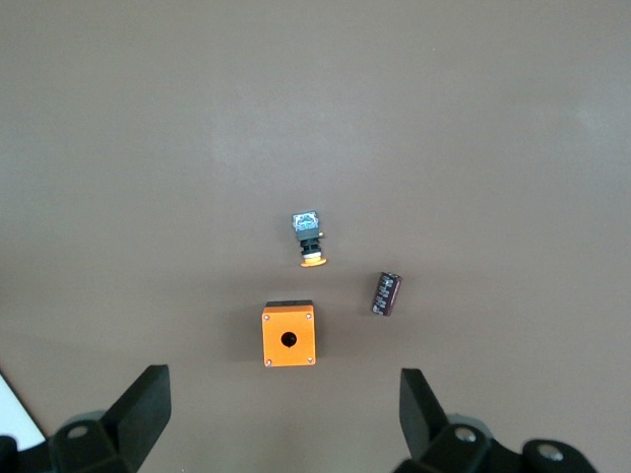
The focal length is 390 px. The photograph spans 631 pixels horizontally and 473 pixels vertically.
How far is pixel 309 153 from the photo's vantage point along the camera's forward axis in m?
0.583

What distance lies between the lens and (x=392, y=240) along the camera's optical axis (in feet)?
1.970

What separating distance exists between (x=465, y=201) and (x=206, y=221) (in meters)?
0.393

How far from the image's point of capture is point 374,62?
0.570m

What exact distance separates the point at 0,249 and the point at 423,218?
0.643 metres

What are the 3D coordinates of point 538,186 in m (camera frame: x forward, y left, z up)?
(0.596, -0.339, 0.077)

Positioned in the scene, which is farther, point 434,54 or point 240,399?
point 240,399

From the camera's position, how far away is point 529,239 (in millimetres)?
605

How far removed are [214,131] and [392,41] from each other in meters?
0.290

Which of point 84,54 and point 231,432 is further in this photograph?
point 231,432

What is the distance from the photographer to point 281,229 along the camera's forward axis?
59.5 cm

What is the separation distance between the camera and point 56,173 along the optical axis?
578mm

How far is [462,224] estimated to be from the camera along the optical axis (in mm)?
600

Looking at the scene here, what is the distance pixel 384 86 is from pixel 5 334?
2.269 ft

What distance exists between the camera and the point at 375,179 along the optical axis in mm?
589

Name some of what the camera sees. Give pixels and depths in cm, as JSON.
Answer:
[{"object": "yellow-capped button", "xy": [310, 241], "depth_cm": 57.1}]

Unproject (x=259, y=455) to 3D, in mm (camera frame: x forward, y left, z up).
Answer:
(636, 91, -356)
